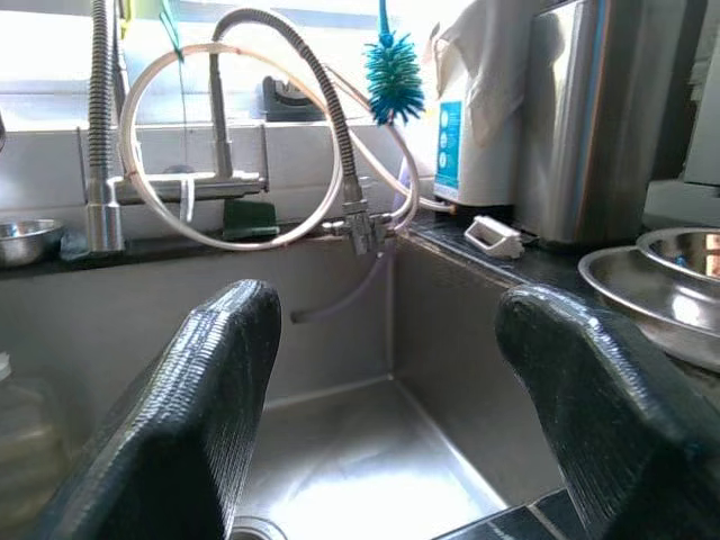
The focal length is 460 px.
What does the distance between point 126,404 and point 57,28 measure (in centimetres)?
64.7

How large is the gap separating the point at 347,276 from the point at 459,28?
316mm

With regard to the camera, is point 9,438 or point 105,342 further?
point 105,342

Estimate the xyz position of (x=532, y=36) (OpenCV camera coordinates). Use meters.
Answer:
(0.180, -0.247, 0.471)

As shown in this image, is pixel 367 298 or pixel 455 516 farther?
pixel 367 298

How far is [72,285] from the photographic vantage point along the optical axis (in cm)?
47.0

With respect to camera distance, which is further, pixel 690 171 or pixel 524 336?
pixel 690 171

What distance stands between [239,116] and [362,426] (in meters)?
0.437

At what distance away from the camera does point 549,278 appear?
386mm

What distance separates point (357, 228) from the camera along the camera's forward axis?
0.441 meters

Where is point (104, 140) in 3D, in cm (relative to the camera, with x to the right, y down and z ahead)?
(-18.2, -9.2, 31.5)

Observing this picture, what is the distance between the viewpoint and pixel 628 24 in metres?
0.397

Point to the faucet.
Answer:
[345, 156]

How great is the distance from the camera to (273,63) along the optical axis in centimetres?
48.6

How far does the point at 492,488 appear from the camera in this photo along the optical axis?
17.90 inches

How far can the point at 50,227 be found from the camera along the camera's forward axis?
0.483 meters

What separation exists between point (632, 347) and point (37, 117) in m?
0.639

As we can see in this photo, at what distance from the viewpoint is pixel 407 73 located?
1.449 feet
